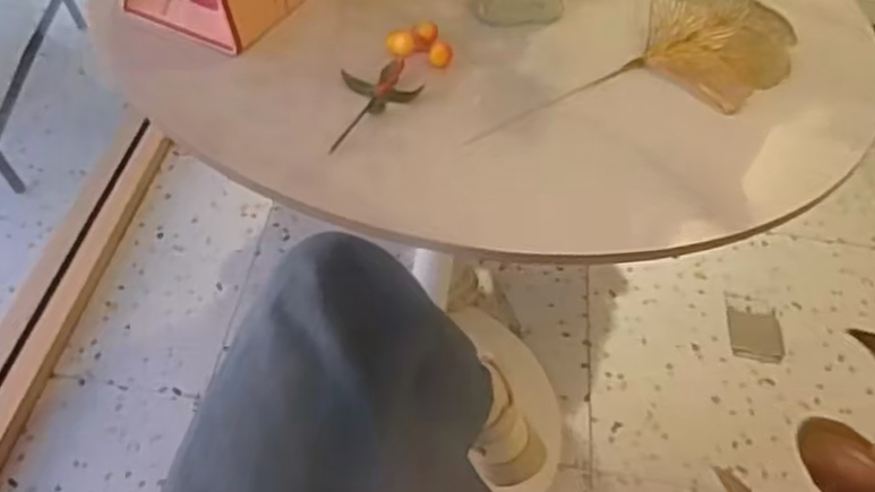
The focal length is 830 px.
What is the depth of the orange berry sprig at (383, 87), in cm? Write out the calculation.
Edge pixels: (329, 150), (453, 55)
True span ≈ 11.7 cm
Span in pixels = √((453 − 329)² + (150 − 55)²) = 156 px
Depth = focal length × true span / span in pixels = 830 × 11.7 / 156 = 62.2 cm
